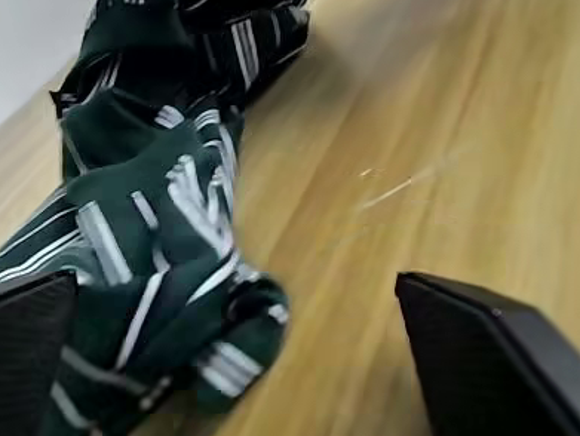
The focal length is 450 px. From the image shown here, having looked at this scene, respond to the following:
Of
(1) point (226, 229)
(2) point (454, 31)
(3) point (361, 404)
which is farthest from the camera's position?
(2) point (454, 31)

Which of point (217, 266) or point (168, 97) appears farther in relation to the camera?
point (168, 97)

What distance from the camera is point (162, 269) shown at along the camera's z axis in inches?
4.73

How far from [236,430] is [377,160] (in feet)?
0.34

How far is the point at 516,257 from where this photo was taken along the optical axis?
0.390 ft

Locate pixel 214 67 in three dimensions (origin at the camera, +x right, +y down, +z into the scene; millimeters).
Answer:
(-40, -79, 233)

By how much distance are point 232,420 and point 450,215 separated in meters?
0.08

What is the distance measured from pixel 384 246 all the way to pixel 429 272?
0.02 meters

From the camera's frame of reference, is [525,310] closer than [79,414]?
Yes

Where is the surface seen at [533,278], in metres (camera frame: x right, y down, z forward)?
(0.056, 0.014, 0.114)

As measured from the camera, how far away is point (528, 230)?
0.12m

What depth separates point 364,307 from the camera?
0.13 meters

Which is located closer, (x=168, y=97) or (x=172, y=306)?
(x=172, y=306)

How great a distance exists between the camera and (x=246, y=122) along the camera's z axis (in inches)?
9.95

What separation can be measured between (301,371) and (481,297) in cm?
5.9

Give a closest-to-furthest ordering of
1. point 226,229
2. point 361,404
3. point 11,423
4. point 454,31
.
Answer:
point 11,423
point 361,404
point 226,229
point 454,31

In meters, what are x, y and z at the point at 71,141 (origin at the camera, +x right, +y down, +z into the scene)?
(-0.091, -0.032, 0.178)

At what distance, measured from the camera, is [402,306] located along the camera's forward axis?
0.10 metres

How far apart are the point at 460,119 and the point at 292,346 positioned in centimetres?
9.8

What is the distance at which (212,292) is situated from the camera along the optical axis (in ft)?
0.38

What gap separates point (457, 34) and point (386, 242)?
0.378 feet

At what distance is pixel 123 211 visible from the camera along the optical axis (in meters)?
0.13

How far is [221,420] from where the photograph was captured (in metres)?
0.12
